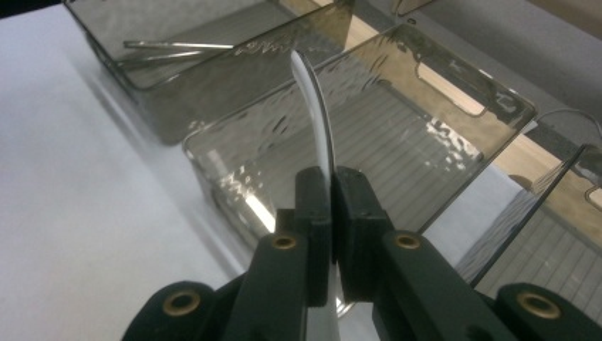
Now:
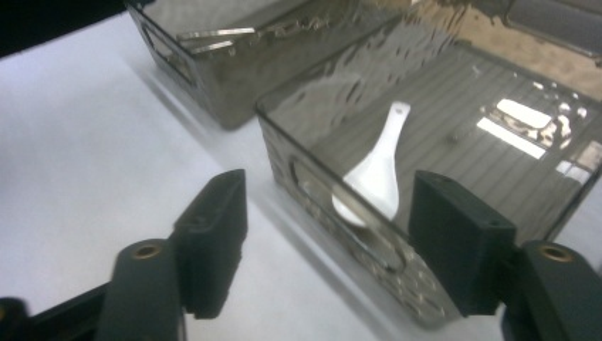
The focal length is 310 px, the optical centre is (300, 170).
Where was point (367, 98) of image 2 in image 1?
[293, 128]
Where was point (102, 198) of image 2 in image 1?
[39, 202]
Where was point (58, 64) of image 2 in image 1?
out of view
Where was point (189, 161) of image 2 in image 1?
[127, 172]
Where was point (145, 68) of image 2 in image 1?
[88, 69]
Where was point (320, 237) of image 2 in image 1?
[237, 251]
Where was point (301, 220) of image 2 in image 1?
[223, 235]
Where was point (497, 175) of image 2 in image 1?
[387, 206]
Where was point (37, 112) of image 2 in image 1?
out of view
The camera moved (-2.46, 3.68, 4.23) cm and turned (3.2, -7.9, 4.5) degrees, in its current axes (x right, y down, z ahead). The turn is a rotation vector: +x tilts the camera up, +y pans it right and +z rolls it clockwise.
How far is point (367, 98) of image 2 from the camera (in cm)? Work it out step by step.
Match in image 1: (293, 128)
Lens distortion: small
Corrected for the turn = (293, 128) rotated by (-3.2, 7.9, -4.5) degrees = (333, 144)
Disparity in y = 144 − 98 = 46 px
Pixels from centre = 144 − 170 = -26 px
Depth = (focal length × move down − pixels from centre × move ahead) ÷ disparity = (310 × 3.68 − (-26) × 4.23) ÷ 46 = (1140.8 − (-109.98)) ÷ 46 = 1250.78 ÷ 46 = 27.2 cm
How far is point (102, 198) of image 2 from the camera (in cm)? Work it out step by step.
Match in image 1: (39, 202)
Lens distortion: small
Corrected for the turn = (39, 202) rotated by (-3.2, 7.9, -4.5) degrees = (107, 233)
Disparity in y = 233 − 198 = 35 px
Pixels from centre = 233 − 170 = 63 px
Depth = (focal length × move down − pixels from centre × move ahead) ÷ disparity = (310 × 3.68 − 63 × 4.23) ÷ 35 = (1140.8 − 266.49) ÷ 35 = 874.31 ÷ 35 = 25.0 cm
